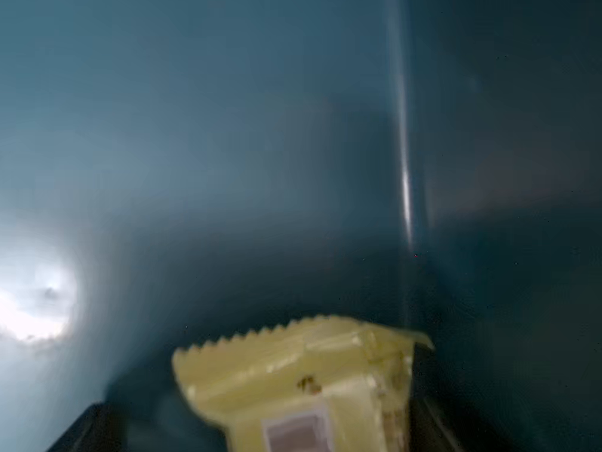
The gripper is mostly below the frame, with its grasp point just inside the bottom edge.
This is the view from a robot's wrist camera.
Operator: Is the pale yellow packet less than 4 centimetres from where the fingers end? Return a boolean.
Robot: True
